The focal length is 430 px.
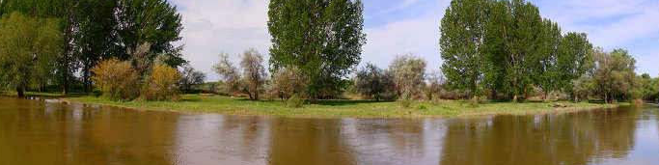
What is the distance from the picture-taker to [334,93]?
5092 centimetres

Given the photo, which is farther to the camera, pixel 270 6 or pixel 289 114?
pixel 270 6

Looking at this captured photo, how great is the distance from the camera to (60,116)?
27.9 meters

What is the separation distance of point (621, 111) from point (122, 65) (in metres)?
44.8

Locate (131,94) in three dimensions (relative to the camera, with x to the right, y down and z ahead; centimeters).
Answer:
(-1596, 95, 4144)

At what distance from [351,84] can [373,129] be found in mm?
36197

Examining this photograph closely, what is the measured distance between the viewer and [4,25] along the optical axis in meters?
56.7

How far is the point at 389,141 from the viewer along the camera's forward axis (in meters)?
17.4

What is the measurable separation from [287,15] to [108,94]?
53.0 feet

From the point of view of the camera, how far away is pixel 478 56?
46.0 metres

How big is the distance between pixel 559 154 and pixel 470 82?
33733mm

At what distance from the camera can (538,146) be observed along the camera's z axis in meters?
15.5

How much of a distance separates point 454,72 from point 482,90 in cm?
371

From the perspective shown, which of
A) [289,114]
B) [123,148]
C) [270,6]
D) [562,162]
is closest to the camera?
[562,162]

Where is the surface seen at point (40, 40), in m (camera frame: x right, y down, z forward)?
(-26.67, -4.14, 48.87)

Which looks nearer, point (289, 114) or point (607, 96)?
point (289, 114)

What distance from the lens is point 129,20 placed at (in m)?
56.3

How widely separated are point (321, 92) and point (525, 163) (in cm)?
3223

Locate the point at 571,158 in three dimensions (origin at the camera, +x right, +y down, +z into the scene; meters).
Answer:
(7.95, 2.54, 12.84)

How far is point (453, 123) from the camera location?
25.0m

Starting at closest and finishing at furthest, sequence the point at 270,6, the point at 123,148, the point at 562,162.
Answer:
1. the point at 562,162
2. the point at 123,148
3. the point at 270,6

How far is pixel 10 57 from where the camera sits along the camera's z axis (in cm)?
4919
